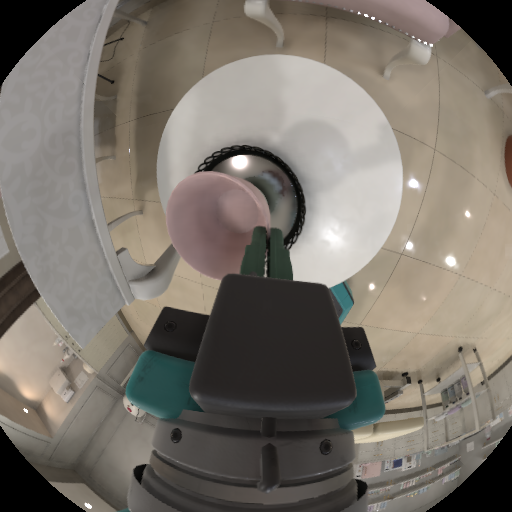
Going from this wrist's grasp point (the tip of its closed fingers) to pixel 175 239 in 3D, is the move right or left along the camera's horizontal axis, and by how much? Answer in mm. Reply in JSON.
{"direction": "left", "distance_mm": 97}

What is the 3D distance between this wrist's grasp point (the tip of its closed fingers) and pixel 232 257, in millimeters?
62

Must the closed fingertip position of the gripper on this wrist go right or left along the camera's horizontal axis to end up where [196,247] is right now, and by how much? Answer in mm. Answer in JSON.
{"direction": "left", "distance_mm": 79}

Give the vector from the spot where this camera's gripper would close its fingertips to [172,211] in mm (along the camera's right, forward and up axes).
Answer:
(-96, 5, 27)

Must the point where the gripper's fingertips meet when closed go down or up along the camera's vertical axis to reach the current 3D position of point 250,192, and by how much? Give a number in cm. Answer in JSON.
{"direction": "up", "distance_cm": 2.9}

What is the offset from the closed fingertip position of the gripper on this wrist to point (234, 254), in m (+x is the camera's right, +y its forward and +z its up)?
(-0.035, 0.048, -0.017)

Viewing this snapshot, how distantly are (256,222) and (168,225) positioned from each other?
0.10m

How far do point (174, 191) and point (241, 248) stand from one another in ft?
0.33

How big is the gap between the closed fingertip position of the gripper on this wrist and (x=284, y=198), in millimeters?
145

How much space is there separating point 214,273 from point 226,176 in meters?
0.10

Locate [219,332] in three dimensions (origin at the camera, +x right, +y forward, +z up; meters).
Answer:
(-0.007, 0.034, -0.015)

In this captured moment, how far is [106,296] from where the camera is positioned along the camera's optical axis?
0.32m

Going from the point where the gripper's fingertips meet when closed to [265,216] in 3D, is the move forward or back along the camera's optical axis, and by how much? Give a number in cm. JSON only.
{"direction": "back", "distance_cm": 2.6}

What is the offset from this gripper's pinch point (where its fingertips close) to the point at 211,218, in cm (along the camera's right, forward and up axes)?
(-6.5, 5.5, 2.8)

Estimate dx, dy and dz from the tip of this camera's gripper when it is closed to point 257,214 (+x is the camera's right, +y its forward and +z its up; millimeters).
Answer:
(-9, 42, 29)

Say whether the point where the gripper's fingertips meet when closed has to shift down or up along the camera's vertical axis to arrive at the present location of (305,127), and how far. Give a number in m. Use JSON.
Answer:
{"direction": "up", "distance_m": 0.173}

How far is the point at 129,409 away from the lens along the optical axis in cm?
148.1

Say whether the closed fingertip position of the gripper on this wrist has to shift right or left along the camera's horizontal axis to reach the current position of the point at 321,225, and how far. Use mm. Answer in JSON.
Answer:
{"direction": "right", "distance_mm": 100}

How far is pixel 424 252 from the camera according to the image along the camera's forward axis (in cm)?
61.6

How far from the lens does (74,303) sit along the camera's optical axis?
23.5cm
